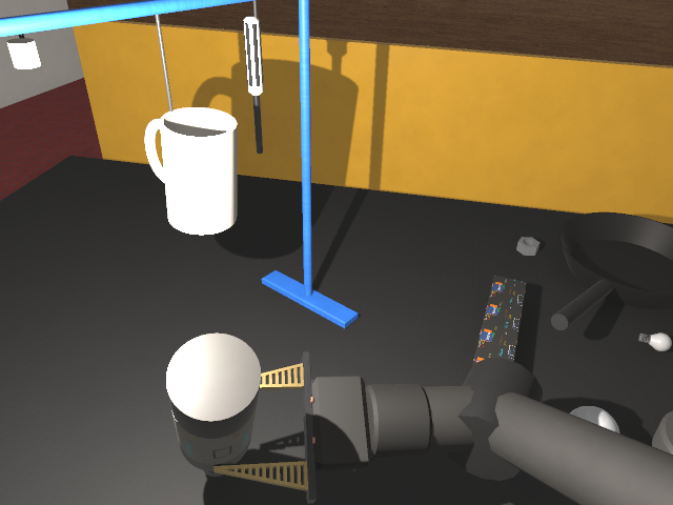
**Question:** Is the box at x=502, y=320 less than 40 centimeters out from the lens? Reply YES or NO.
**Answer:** NO

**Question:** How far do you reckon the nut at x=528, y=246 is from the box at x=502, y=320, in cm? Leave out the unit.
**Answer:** 23.8

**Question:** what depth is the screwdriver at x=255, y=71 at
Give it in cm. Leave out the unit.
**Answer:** 56.7

